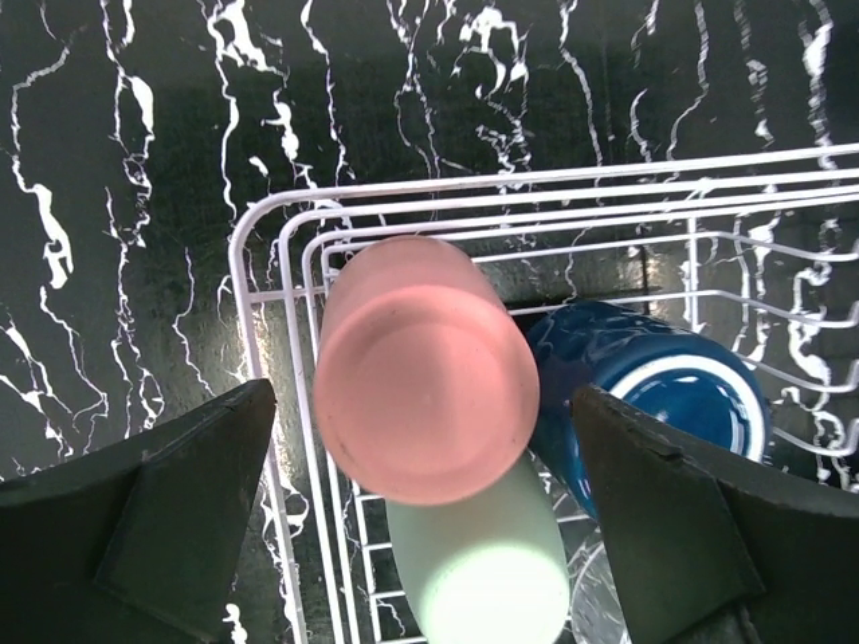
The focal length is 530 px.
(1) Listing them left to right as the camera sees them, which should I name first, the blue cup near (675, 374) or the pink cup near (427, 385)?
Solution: the pink cup
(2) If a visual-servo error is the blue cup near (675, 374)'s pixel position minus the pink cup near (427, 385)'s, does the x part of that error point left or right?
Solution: right
